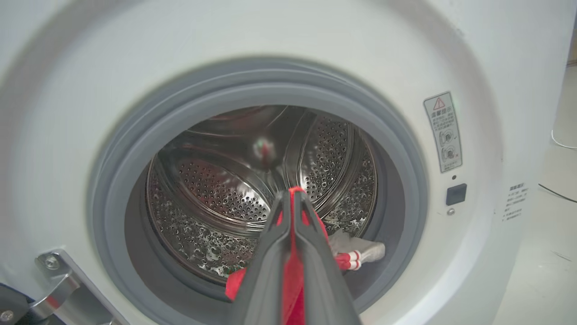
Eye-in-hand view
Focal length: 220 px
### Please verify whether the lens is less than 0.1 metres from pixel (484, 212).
no

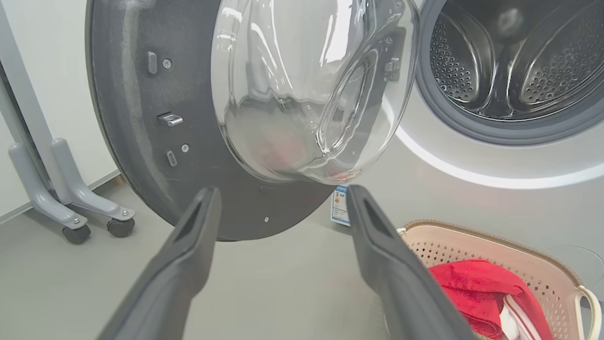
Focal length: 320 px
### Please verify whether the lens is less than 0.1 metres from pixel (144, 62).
no

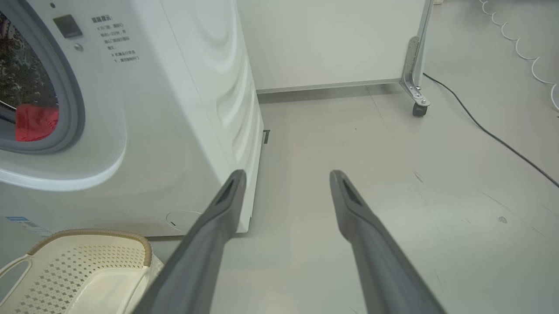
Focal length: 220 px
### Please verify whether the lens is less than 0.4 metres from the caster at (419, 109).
no

